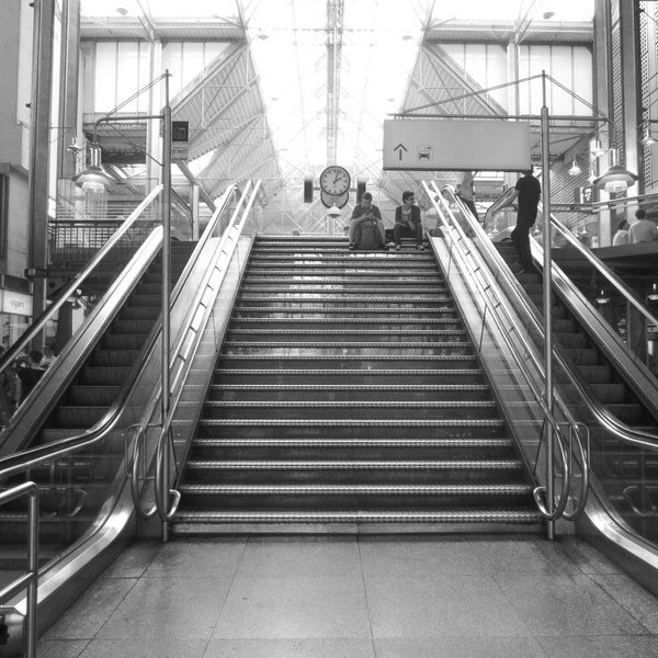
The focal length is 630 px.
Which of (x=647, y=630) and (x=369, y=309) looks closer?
(x=647, y=630)

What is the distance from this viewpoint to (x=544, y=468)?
4.70 meters

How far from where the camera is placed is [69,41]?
1407 centimetres

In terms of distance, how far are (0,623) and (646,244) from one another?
8.80 metres

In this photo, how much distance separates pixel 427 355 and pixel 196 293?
237 cm

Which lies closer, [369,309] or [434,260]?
[369,309]

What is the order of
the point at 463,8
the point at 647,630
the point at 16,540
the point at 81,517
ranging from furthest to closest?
the point at 463,8 > the point at 81,517 > the point at 647,630 > the point at 16,540

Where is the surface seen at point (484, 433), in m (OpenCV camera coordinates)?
(1.32, 0.89, 5.38)

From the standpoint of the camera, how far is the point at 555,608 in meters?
3.31

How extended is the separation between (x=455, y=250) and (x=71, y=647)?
6460 millimetres

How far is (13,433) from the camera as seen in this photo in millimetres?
4629

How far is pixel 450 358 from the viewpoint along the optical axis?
6309 millimetres

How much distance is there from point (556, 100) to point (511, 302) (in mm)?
14940

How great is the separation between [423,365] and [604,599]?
320 centimetres

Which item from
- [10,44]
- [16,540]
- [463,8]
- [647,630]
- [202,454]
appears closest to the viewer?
[16,540]

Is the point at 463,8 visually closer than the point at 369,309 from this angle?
No

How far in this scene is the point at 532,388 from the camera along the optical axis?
5016 mm

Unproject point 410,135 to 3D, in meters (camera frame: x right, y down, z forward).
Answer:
(0.69, -1.64, 5.39)

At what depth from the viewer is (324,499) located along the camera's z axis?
15.5ft

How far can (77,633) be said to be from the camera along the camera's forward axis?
3.06 metres

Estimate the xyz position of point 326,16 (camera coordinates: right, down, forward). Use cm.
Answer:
(-9, -992, 2019)

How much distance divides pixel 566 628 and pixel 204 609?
182cm

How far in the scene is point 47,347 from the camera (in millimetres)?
8852
